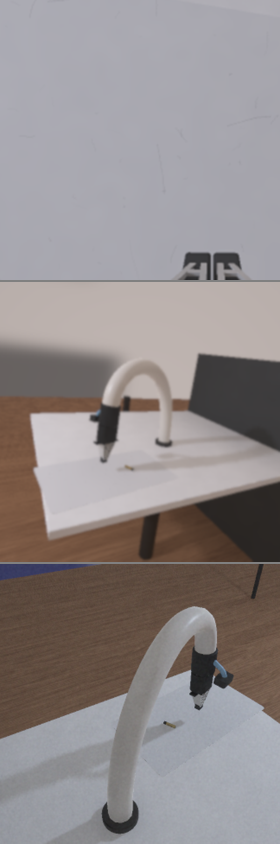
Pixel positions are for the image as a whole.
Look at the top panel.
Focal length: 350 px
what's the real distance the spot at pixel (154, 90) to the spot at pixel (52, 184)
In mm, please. 73 millimetres
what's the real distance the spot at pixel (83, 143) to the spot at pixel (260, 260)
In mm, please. 108 millimetres
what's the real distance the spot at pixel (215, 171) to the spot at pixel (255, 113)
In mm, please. 35 millimetres
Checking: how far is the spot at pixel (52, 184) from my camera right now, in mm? 195 millimetres
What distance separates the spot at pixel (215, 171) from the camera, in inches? 7 inches
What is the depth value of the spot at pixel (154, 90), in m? 0.18 metres
